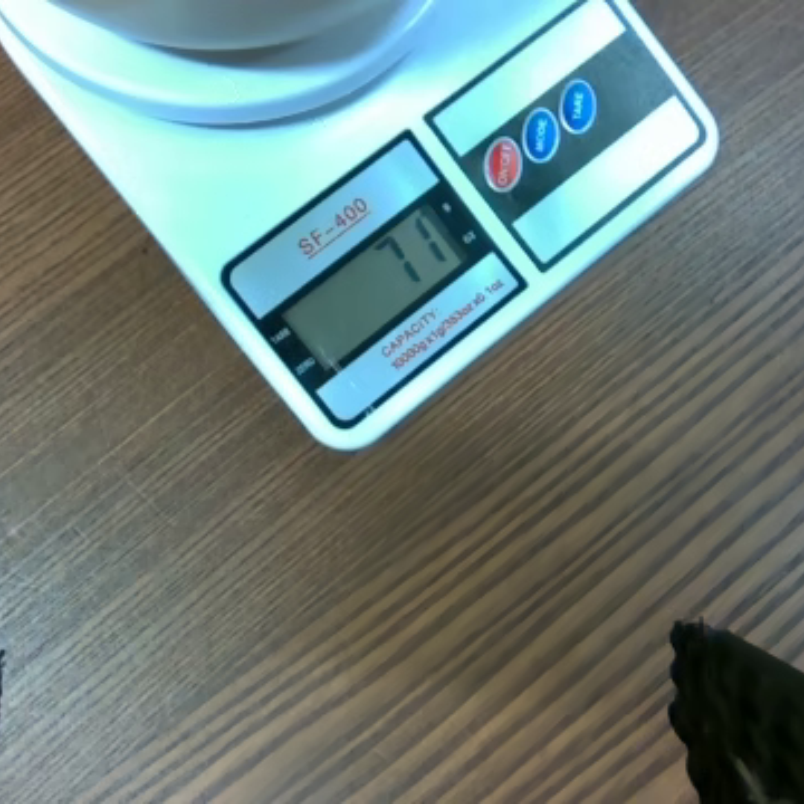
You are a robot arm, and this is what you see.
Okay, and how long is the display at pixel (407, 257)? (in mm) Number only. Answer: 51
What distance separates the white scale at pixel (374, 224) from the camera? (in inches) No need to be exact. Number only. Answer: 8
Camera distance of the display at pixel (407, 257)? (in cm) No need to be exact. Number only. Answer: 20
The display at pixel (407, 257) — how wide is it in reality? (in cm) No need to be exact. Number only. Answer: 2
